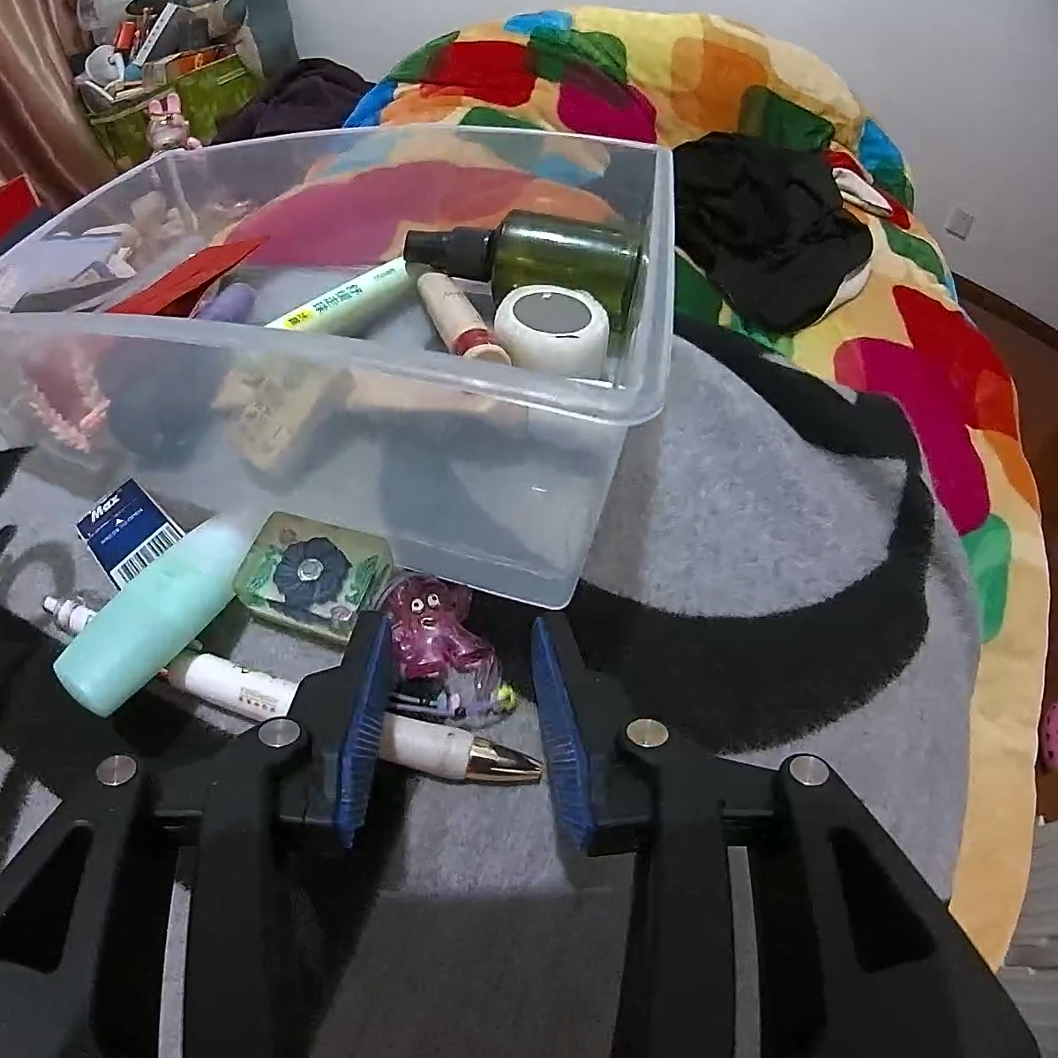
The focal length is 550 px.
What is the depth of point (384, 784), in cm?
11.0
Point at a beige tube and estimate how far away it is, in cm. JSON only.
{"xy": [449, 307], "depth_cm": 18.3}
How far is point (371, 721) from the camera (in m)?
0.088
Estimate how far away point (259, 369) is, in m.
0.096
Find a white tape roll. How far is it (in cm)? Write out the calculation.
Position in the image: (547, 326)
Endpoints: (495, 318), (607, 339)
Size in the image = sqrt((607 - 495)**2 + (339 - 318)**2) = 114 px
True size ~ 3.6 cm
Depth = focal length * true size / size in the image = 550 * 3.6 / 114 = 17.4 cm
